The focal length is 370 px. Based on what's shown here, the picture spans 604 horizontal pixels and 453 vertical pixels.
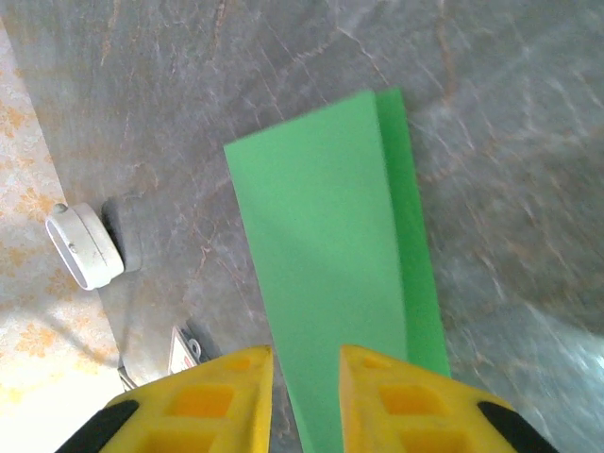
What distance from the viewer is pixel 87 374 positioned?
2.125ft

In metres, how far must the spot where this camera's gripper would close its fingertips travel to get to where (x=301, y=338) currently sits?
0.087

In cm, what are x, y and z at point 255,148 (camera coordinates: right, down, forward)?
(-2.2, -3.3, 16.0)

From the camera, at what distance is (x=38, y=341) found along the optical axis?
1.980 ft

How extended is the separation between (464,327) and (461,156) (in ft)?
0.169

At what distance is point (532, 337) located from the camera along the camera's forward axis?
9.7 cm

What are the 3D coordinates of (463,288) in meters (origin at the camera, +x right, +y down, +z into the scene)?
(0.046, 0.019, 0.108)

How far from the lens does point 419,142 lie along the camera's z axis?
0.343 feet

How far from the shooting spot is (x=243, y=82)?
15.6cm

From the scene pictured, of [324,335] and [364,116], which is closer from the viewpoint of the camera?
[364,116]

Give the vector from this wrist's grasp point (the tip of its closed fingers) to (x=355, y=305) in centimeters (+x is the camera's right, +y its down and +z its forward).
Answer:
(1.9, -0.4, 4.9)

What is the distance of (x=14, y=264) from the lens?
58.6cm

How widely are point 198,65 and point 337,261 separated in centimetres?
11.6

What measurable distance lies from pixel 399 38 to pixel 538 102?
0.040m

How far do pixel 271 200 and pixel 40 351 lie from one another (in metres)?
0.652

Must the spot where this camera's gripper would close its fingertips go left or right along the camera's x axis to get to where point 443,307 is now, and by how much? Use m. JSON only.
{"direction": "right", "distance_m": 0.043}

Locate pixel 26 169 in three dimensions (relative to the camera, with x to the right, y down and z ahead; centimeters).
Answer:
(-45.7, -8.9, 59.9)

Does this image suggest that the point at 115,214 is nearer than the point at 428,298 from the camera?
No

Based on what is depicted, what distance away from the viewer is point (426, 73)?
0.097m

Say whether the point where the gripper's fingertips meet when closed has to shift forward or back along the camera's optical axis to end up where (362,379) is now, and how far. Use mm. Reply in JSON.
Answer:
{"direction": "back", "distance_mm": 22}

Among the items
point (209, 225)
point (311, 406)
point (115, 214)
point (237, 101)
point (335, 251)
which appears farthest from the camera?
point (115, 214)

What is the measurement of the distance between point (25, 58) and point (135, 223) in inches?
13.52

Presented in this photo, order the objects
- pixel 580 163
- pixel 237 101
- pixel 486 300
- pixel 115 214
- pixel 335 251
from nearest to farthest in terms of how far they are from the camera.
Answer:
pixel 580 163
pixel 486 300
pixel 335 251
pixel 237 101
pixel 115 214

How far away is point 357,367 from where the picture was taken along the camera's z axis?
0.251 feet

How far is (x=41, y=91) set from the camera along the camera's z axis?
0.462m

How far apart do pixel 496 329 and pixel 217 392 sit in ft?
0.258
